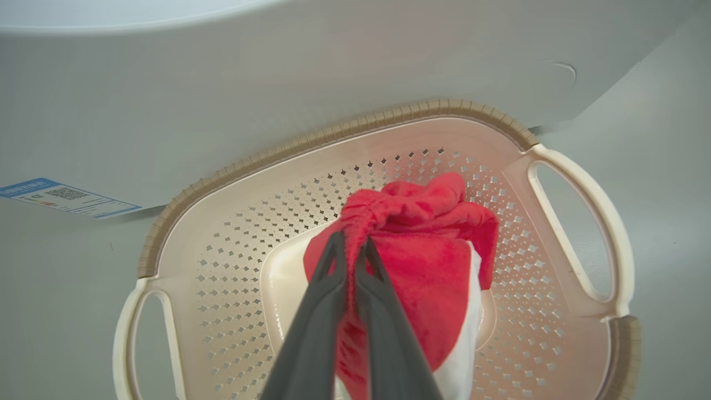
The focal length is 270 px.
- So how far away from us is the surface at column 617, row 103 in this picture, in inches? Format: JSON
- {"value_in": 15.2}
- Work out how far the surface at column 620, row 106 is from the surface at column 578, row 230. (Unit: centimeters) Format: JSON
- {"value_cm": 21.7}
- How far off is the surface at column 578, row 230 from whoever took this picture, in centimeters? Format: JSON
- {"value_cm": 34.0}
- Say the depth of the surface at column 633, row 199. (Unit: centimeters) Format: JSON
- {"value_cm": 35.5}
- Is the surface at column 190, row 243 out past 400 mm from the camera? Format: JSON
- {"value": false}
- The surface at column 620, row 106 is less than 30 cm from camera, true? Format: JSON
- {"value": false}
